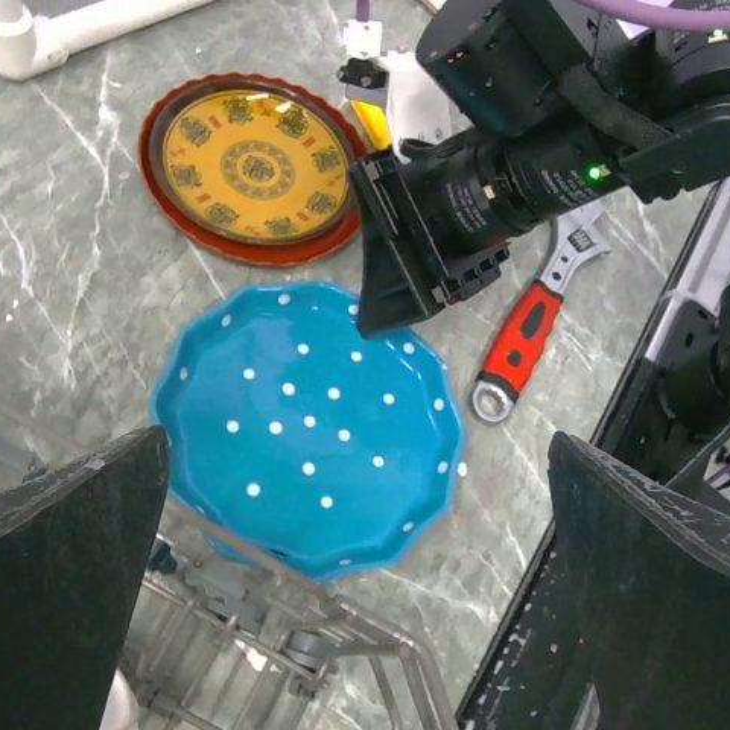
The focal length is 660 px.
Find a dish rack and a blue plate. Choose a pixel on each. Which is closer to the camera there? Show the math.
Dish rack: at (254, 653), depth ≈ 37.0 cm
Blue plate: at (307, 417), depth ≈ 42.5 cm
Comparison: 37.0 < 42.5
Closer to the camera: dish rack
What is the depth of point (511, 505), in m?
0.454
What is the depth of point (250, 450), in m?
0.405
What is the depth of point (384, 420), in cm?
44.0
